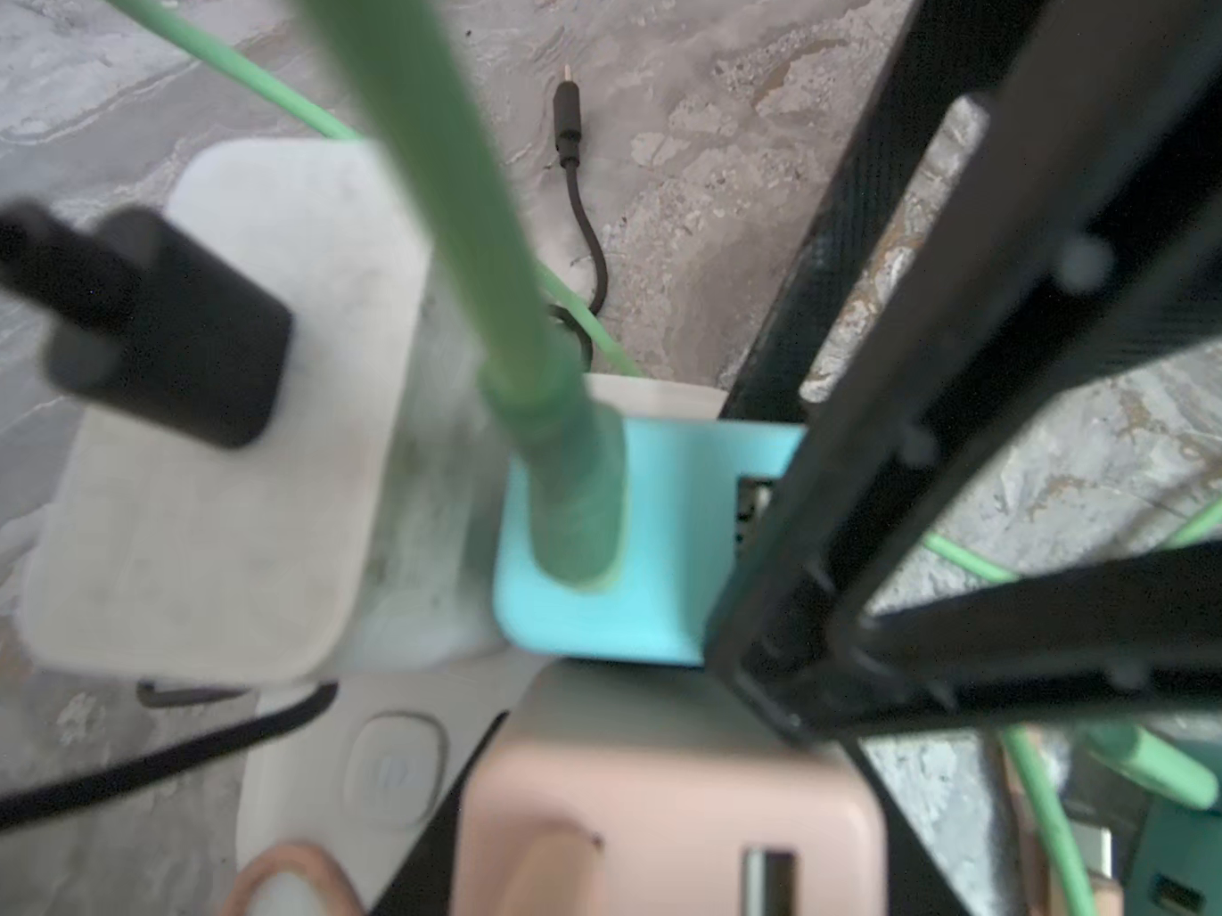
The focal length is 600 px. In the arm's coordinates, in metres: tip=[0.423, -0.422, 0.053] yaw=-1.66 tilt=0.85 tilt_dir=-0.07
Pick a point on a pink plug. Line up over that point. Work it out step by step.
Pink plug: pixel (655, 837)
Spot straight below the gripper: (656, 738)
Error right in the image ~ 0.000 m
Error up in the image ~ -0.004 m
Image right, in the arm's axes = (cos(yaw), sin(yaw)) = (cos(-1.66), sin(-1.66)) = (-0.089, -0.996)
Image up, in the arm's axes = (-sin(yaw), cos(yaw)) = (0.996, -0.089)
Move = error right * image right + error up * image up = 0.000 * (-0.089, -0.996) + (-0.004) * (0.996, -0.089) = (-0.004, 0.000) m
New position = tip + move = (0.423, -0.422) + (-0.004, 0.000) = (0.419, -0.422) m
Length of the move = sqrt((-0.004)**2 + 0.000**2) = 0.004 m
Lined up before moving (within 0.02 m)? 0.004 < 0.02, so yes
